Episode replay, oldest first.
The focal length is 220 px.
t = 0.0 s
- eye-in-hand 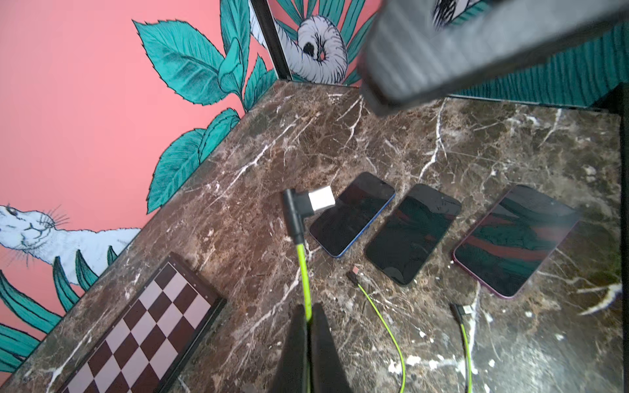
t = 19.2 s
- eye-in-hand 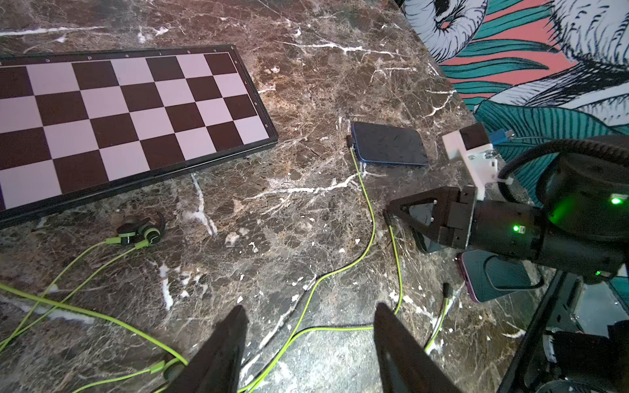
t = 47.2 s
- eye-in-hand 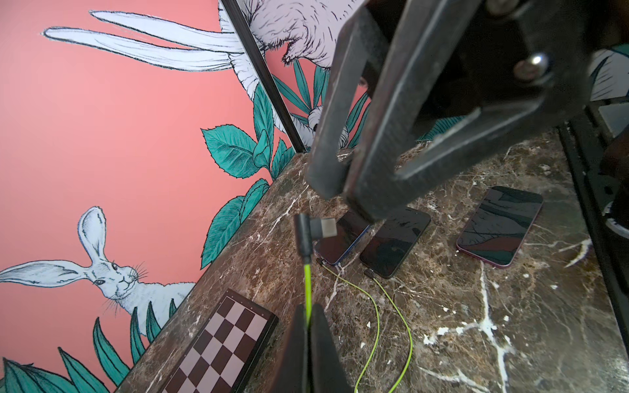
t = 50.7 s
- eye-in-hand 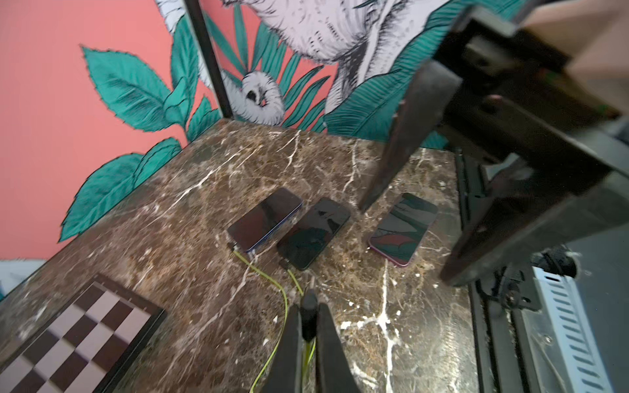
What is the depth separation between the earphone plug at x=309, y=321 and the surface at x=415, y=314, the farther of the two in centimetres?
My estimate is 22.4 centimeters.
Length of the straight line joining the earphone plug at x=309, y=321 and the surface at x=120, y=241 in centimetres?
Estimated: 51.0 centimeters.
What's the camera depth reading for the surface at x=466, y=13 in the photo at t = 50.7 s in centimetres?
Close to 9.8 centimeters.
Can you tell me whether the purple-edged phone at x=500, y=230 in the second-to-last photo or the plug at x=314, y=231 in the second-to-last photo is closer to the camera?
Looks like the plug.
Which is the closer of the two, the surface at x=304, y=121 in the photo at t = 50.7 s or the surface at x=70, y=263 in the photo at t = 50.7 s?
The surface at x=70, y=263 in the photo at t = 50.7 s is closer.
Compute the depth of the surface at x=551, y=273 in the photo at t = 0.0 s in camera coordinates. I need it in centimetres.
Maybe 25.8 centimeters.
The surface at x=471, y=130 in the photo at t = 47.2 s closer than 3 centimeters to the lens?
no
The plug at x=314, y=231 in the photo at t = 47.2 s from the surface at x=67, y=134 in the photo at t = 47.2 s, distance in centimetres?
The distance is about 58.5 centimeters.
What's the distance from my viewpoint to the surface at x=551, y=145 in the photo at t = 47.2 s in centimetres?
About 42.6 centimeters from the camera.
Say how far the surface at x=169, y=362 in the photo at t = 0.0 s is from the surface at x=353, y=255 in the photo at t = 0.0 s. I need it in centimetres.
That's roughly 28.5 centimeters.
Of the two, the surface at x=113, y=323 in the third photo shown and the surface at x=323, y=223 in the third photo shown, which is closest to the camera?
I'd say the surface at x=323, y=223 in the third photo shown.
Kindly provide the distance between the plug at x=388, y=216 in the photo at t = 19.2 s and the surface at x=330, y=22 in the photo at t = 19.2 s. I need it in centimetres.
About 39.1 centimeters.
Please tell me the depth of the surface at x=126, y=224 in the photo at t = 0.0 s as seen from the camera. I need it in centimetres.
Close to 49.9 centimeters.
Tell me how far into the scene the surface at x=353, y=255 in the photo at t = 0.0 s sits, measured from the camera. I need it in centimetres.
33.4 centimeters.
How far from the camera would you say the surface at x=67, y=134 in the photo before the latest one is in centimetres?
Somewhere near 42.6 centimeters.
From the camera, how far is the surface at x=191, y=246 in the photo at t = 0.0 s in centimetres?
42.8 centimeters or so.
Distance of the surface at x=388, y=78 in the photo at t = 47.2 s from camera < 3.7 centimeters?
no
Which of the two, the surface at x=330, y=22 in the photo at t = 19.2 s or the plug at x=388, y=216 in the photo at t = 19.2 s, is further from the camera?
The surface at x=330, y=22 in the photo at t = 19.2 s.
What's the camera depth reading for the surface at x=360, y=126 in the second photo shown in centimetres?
Roughly 37.0 centimeters from the viewpoint.
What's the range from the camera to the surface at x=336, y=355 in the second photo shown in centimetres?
Approximately 24.1 centimeters.
